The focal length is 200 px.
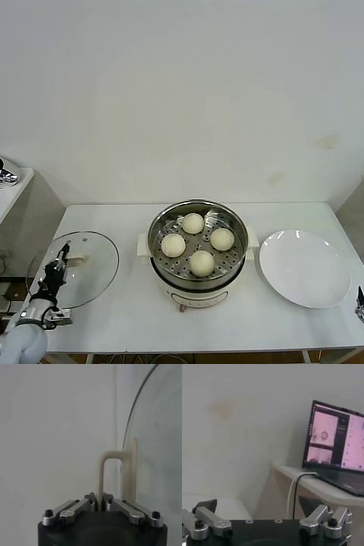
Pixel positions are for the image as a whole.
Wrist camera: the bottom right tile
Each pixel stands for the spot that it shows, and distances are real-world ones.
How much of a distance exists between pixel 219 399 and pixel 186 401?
0.112m

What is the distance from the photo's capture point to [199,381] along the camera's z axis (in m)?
0.665

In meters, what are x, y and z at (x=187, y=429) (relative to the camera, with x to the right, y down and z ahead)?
(-0.297, -0.087, 0.673)

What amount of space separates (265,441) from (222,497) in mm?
272

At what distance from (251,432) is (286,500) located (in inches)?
13.06

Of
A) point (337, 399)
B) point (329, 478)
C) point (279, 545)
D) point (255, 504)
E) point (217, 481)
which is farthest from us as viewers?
point (337, 399)

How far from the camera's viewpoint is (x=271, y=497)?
84.9 centimetres

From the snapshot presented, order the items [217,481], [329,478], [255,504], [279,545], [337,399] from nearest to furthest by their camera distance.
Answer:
1. [279,545]
2. [329,478]
3. [217,481]
4. [255,504]
5. [337,399]

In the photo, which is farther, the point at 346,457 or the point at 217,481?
the point at 346,457

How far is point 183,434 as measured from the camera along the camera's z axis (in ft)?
2.196

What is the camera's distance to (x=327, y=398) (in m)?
0.882

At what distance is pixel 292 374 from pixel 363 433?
1.267ft

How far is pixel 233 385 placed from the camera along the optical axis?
71.4cm

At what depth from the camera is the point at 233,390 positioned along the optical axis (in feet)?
2.350

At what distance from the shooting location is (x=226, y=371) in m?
0.697

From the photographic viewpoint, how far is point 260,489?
32.45 inches

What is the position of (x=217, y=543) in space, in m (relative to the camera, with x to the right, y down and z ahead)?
(-0.039, 0.062, 0.138)

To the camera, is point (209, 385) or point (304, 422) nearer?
point (209, 385)

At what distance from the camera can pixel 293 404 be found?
82.2 cm

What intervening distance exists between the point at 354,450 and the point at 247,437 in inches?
17.73

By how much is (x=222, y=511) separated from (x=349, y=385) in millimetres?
742

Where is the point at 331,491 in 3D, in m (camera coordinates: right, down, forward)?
(0.150, 0.095, 0.544)

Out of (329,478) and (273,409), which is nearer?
(329,478)
